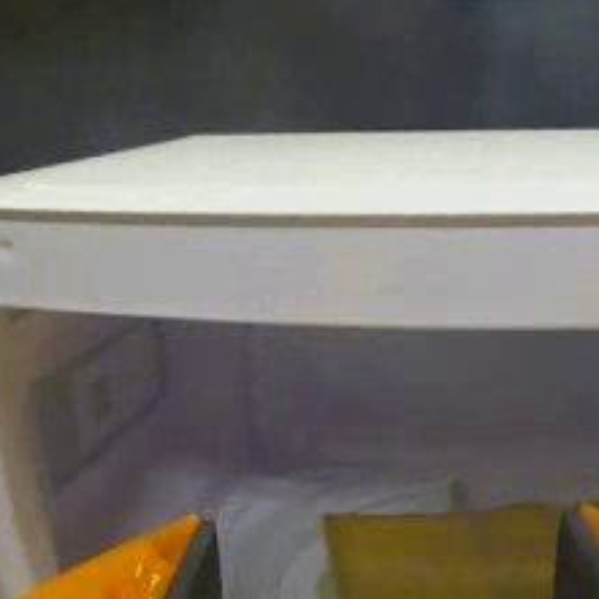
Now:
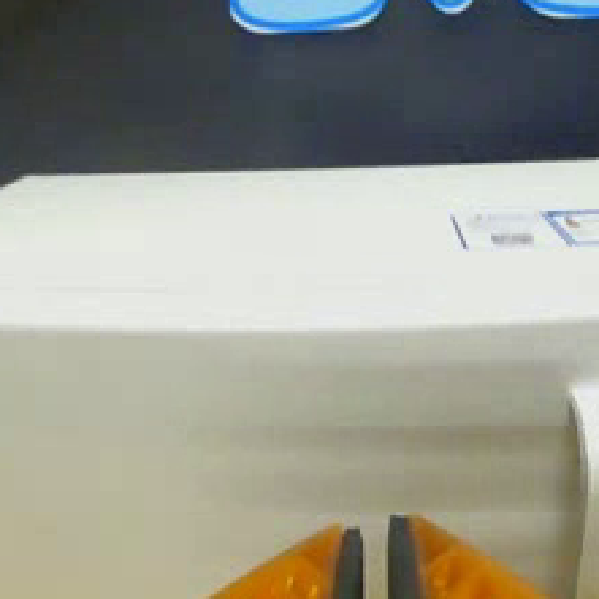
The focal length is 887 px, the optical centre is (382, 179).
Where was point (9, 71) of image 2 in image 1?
[174, 24]
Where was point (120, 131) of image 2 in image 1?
[308, 94]
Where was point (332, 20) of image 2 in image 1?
out of view
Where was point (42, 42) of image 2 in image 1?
out of view
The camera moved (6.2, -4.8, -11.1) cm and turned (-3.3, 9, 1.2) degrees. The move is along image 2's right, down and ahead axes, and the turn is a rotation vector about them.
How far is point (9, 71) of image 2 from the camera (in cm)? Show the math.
Same point in image 1: (174, 24)
Lens distortion: too large to triangulate
Estimated depth ≈ 63.0 cm
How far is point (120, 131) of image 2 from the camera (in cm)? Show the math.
Same point in image 1: (308, 94)
Lens distortion: too large to triangulate
Estimated depth ≈ 63.2 cm
